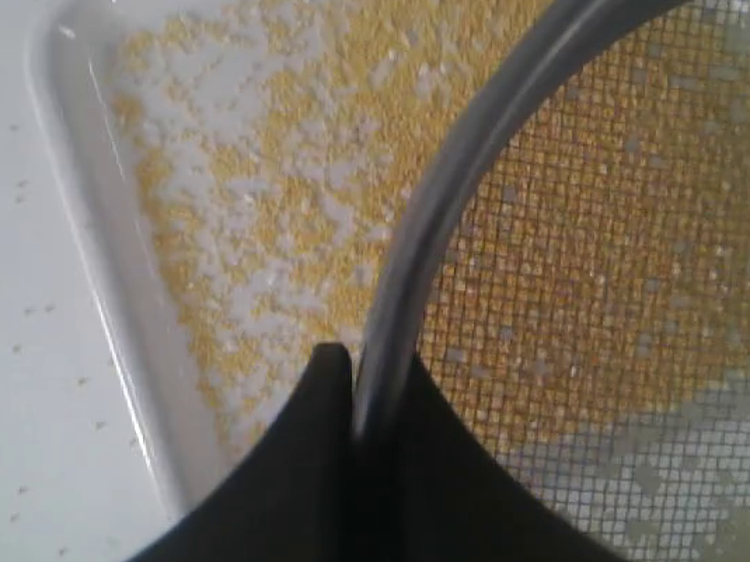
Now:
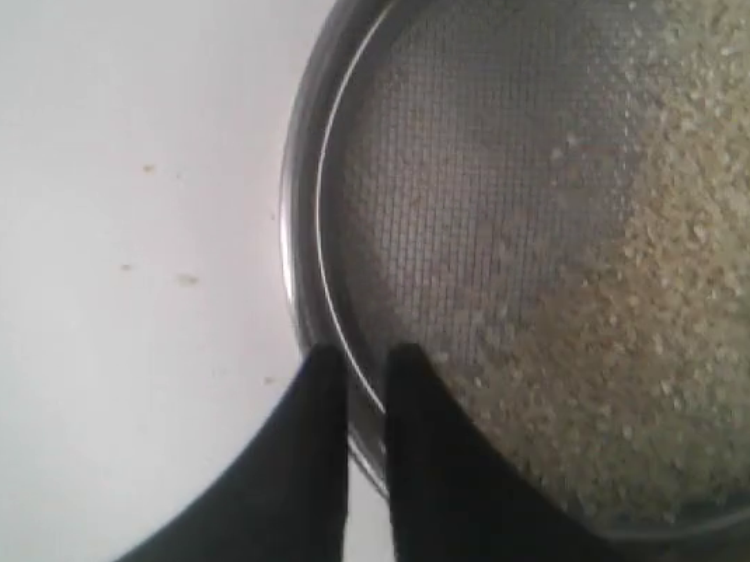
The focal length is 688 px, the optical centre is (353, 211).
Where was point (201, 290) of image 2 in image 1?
out of view
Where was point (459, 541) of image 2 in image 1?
on the gripper
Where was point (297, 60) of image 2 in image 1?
out of view
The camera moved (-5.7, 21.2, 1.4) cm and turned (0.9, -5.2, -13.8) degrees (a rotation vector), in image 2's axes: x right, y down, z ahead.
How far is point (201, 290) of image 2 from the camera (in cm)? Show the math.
Match in image 1: out of view, so can't triangulate
Depth by eye ~ 20.2 cm
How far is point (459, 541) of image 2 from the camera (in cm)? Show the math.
Match in image 1: it moves with the camera, so can't triangulate
Depth by eye ~ 6.6 cm
